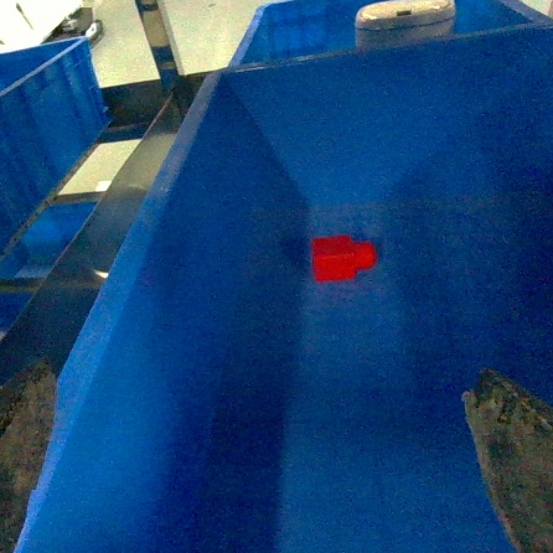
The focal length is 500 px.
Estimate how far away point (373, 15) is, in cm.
69.3
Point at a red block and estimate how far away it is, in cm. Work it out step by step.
Location: (344, 257)
Edge pixels: (311, 258), (377, 258)
Span in pixels = 377 - 311 = 66 px
Actual span ≈ 6.2 cm
Depth = focal length × actual span / span in pixels = 500 × 6.2 / 66 = 47.0 cm
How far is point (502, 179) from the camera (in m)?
0.51
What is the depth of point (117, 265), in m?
0.28
